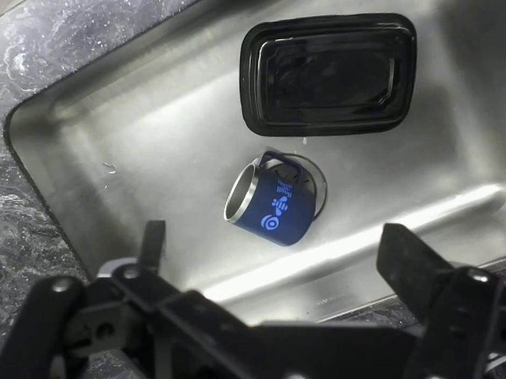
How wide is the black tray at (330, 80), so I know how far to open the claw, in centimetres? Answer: About 14.8 centimetres across.
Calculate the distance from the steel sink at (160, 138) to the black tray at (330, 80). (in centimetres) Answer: Looks like 24.5 centimetres.
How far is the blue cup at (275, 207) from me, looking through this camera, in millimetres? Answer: Approximately 510 millimetres.
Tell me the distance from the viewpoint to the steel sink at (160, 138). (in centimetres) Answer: Close to 57.3 centimetres.
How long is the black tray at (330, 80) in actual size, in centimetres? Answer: Roughly 21.4 centimetres.
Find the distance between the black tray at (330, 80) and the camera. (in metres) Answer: Somewhere near 0.487 metres.
